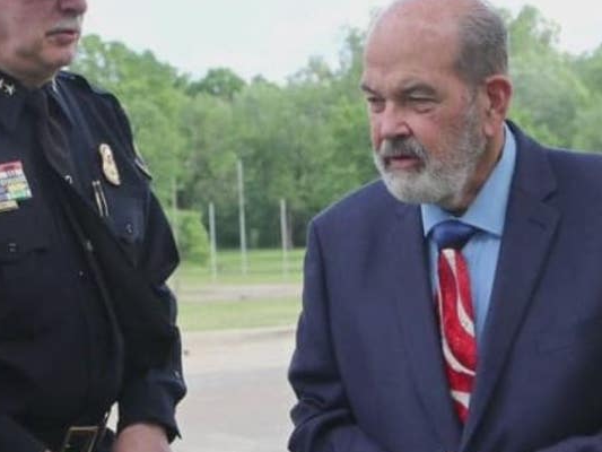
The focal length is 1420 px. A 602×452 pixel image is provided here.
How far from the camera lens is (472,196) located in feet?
9.49

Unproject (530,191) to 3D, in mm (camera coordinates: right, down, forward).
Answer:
(461, -69, 2854)

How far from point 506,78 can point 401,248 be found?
0.41m

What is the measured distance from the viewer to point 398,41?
274 cm

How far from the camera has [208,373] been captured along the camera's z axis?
495 inches

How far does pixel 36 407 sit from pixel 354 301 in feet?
2.43

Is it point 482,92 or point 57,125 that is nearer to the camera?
point 482,92

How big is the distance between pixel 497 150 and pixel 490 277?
0.26 m

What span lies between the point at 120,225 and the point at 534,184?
3.30 feet

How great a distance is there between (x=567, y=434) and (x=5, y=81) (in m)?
1.46

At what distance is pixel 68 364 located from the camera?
10.2 feet

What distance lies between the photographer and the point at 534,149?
2926 millimetres

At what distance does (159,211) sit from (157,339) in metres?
0.37

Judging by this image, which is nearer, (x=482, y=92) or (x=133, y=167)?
(x=482, y=92)

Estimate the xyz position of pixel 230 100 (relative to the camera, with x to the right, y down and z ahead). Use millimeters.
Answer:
(-3276, -5892, 66355)

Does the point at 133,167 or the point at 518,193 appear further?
the point at 133,167

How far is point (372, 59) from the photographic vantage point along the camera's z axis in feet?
9.12

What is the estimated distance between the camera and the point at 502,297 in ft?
9.04

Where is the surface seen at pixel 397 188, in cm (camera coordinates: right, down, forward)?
(19, -7, 280)

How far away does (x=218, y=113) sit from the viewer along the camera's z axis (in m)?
53.6

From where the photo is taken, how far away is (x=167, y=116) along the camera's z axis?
46108mm
